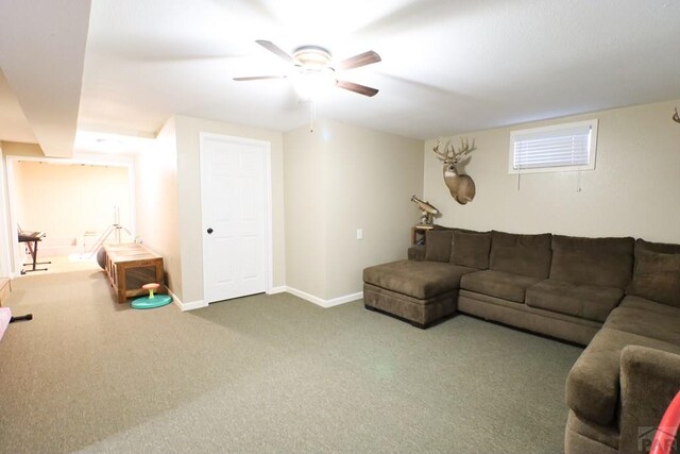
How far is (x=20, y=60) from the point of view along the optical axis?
1827mm

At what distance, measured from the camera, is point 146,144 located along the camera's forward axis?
5102 mm

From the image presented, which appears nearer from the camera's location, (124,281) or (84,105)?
(84,105)

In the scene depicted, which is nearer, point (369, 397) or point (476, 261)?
point (369, 397)

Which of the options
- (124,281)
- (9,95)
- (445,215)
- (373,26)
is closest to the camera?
(373,26)

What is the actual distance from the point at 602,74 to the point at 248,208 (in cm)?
394

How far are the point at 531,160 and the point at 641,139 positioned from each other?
100 cm

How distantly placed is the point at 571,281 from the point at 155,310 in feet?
15.4

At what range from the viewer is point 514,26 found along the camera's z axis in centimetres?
179

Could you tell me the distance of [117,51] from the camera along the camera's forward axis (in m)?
2.07

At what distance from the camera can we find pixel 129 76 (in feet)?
8.11

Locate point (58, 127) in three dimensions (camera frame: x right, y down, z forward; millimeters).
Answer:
(-3077, -1093, 3393)

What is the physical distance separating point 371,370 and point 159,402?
1.50 metres

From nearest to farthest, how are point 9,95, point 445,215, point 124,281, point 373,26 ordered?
point 373,26 < point 9,95 < point 124,281 < point 445,215

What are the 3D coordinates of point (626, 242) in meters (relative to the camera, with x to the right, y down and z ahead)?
(2.87, 0.16, 3.11)

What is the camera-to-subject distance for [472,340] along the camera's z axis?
3004 millimetres

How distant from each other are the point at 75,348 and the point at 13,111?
9.47 feet

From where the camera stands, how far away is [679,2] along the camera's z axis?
155 cm

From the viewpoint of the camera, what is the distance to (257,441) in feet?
5.64

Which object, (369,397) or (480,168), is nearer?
(369,397)

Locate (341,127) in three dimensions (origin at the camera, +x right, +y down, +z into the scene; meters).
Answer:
(0.02, -1.27, 3.93)

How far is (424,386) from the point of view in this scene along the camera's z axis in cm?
225

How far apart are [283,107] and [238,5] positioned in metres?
1.70
